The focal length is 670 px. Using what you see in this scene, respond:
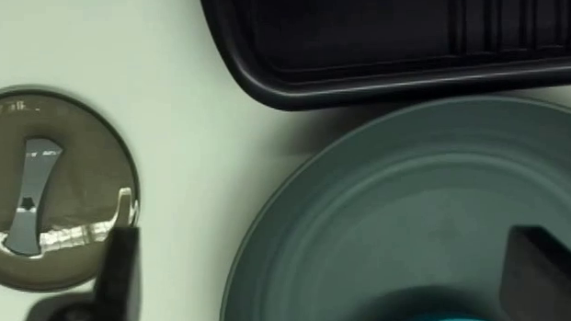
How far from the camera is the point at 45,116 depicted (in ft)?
1.121

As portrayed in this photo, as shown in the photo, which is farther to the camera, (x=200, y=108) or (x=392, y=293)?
(x=392, y=293)

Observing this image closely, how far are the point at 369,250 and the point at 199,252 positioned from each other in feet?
0.305

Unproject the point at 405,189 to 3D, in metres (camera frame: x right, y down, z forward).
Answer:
(0.062, 0.015, 0.372)

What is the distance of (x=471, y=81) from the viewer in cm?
32.8

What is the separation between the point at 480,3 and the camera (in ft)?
1.159

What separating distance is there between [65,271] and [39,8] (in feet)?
0.470

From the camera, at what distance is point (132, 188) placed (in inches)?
14.02

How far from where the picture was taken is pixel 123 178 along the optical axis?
0.354 m

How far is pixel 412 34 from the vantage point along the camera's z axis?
353 millimetres

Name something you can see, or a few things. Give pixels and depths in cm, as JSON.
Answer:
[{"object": "dark platter", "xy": [423, 215], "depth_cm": 37.7}, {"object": "lid", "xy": [36, 189], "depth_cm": 34.6}]

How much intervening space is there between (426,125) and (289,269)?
0.341 feet

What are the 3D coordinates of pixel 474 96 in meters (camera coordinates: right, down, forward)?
(0.087, -0.030, 0.332)

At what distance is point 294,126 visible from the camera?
362 mm

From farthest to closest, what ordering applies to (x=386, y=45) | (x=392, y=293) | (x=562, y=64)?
(x=392, y=293), (x=386, y=45), (x=562, y=64)

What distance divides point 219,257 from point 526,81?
0.583ft

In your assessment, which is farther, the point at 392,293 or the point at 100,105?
the point at 392,293

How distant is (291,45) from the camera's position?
347 mm
